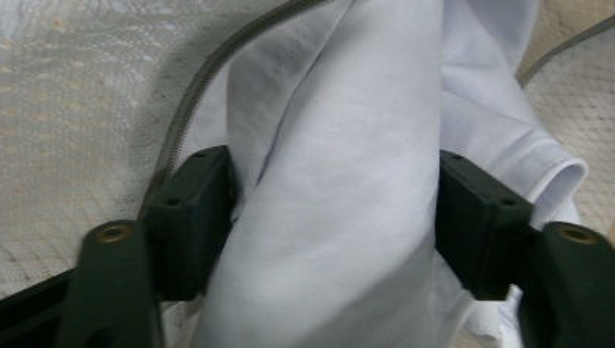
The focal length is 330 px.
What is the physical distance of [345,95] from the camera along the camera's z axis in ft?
0.244

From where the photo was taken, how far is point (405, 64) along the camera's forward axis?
0.079 meters

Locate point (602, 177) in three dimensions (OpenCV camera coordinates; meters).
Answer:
(0.161, 0.002, 0.181)

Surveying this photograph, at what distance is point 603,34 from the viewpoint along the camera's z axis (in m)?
0.207

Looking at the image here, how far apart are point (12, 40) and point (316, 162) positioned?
0.133 metres

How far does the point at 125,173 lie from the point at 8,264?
45mm

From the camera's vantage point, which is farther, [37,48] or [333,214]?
[37,48]

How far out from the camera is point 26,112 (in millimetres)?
118

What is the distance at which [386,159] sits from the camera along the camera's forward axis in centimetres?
7.6

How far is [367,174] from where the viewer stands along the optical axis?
73 mm

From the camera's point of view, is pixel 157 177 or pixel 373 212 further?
pixel 157 177

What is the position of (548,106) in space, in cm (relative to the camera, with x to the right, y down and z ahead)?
(13.6, -3.8, 18.6)

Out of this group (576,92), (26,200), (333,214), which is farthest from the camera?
(576,92)

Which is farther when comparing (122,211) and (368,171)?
(122,211)

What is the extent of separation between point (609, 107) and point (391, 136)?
20.1 cm

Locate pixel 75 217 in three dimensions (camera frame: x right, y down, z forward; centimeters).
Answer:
(-8.0, 1.5, 11.3)

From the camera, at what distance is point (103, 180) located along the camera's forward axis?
0.391 ft

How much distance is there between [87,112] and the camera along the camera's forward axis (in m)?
0.123

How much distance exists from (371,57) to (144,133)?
0.086m

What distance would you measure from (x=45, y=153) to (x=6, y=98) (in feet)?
0.087

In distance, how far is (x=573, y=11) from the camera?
20.8 centimetres

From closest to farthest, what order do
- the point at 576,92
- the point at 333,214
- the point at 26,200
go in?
the point at 333,214
the point at 26,200
the point at 576,92
